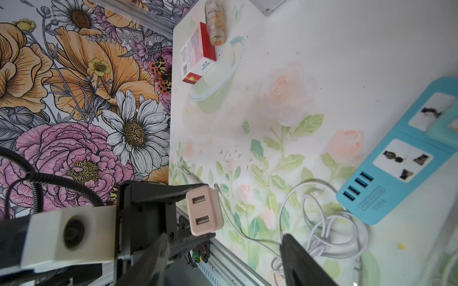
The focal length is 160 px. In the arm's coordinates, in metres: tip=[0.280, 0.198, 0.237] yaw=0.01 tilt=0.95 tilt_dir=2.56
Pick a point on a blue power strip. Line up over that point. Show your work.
Blue power strip: at (408, 156)
Going straight down, the gripper lands at: (340, 185)
Gap right in the picture ≈ 0.069 m
Gap up in the picture ≈ 0.045 m
Picture right, in the arm's axes = (cos(yaw), sin(yaw)) = (cos(0.01), sin(0.01)) = (1.000, 0.010)
Picture up, in the arm's axes = (-sin(yaw), cos(yaw)) = (-0.010, 1.000)
Move = gap right * picture right + gap up * picture up = 0.069 * (1.000, 0.010) + 0.045 * (-0.010, 1.000) = (0.069, 0.046) m
New position = tip + move = (0.280, 0.198) + (0.069, 0.046) = (0.349, 0.244) m
Length of the move = sqrt(0.069^2 + 0.046^2) = 0.083 m
Already lined up (within 0.02 m)? 0.083 >= 0.02, so no
